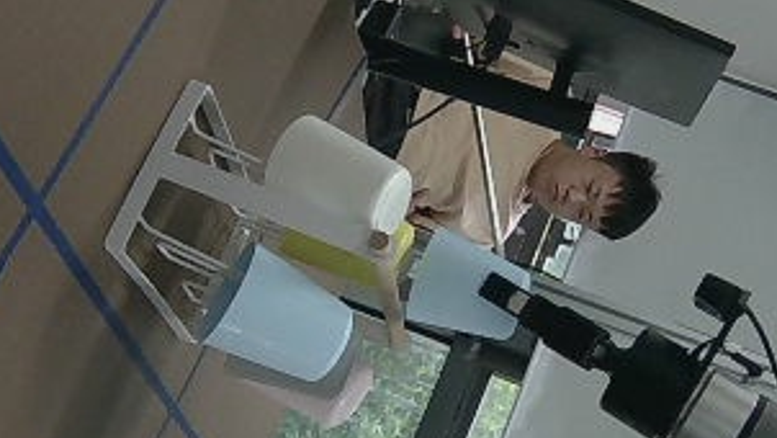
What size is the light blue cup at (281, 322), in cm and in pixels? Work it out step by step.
Physical size: about 9.3 cm
Edges: (218, 286), (341, 356)
Apparent size = sqrt((341 - 218)^2 + (356 - 286)^2) = 142 px
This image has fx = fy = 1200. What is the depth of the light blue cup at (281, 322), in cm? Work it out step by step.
Distance from the camera = focal length * physical size / apparent size = 1200 * 9.3 / 142 = 78.6 cm
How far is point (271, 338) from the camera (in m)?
0.775
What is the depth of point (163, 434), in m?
1.030
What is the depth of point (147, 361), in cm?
93.3
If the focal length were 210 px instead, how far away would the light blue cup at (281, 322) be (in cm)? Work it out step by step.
Distance from the camera = focal length * physical size / apparent size = 210 * 9.3 / 142 = 13.8 cm
